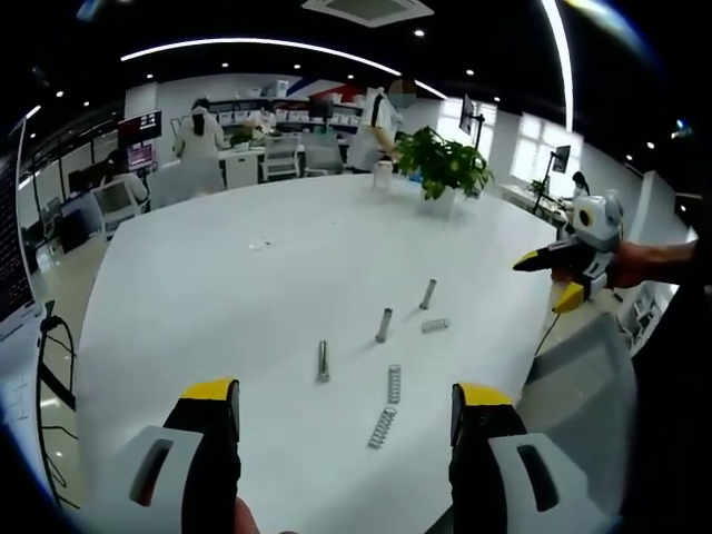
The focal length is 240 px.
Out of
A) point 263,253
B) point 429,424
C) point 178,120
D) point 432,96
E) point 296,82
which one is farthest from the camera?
point 432,96

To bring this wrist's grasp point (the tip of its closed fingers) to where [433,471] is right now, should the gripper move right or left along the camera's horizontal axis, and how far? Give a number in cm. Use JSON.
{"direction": "right", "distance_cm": 8.6}

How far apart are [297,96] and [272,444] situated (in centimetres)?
656.4

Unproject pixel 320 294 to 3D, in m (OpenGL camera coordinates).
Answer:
(-0.051, -0.029, -0.407)

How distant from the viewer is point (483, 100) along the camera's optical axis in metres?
3.922

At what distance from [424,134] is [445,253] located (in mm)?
510

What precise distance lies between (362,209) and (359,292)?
45.3 centimetres

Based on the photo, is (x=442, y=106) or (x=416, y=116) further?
(x=416, y=116)

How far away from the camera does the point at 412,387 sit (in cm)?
27.2

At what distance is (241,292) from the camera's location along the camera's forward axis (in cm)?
38.8

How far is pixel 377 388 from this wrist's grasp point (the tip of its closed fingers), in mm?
175

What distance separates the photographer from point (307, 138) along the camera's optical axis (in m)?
2.074

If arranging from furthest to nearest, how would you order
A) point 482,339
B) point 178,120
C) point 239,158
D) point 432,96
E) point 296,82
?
point 432,96
point 296,82
point 178,120
point 239,158
point 482,339

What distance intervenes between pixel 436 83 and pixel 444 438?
670.4cm

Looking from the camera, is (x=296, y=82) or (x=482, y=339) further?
(x=296, y=82)

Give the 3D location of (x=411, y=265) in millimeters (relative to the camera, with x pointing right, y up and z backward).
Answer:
(136, 28, -518)

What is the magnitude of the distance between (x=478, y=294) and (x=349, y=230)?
37.2cm

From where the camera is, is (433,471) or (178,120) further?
(178,120)

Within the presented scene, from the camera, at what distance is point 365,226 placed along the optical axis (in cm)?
67.6

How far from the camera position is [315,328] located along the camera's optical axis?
0.342 m

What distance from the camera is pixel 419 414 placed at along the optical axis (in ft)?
0.787

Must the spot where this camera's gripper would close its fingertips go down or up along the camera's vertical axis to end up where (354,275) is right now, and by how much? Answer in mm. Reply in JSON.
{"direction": "up", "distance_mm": 63}

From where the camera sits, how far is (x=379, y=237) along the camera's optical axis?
0.619 meters

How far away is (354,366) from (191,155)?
2.538 m

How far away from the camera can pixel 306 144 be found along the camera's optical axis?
6.700ft

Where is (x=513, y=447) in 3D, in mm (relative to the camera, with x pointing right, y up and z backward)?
(54, -57, -48)

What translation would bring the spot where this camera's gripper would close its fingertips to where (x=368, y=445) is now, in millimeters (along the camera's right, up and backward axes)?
(16, -122, -91)
